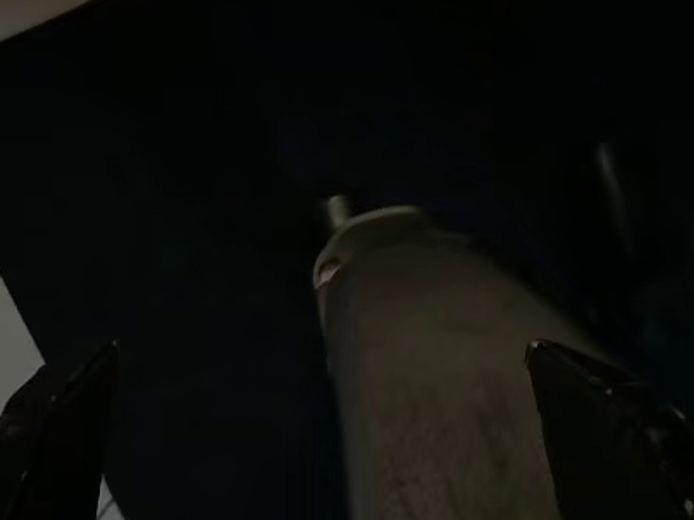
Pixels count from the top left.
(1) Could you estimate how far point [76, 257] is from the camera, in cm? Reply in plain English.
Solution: The range from the camera to point [76, 257] is 60 cm.
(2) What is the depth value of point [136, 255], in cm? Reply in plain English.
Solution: Looking through the camera, point [136, 255] is about 61 cm away.
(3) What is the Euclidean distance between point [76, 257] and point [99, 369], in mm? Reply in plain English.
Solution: The distance of point [76, 257] from point [99, 369] is about 552 mm.
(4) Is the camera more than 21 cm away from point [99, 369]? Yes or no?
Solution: no
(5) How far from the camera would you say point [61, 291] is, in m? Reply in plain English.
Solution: From where the picture was taken, point [61, 291] is about 0.61 m away.
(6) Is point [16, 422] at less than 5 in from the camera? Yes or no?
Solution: yes
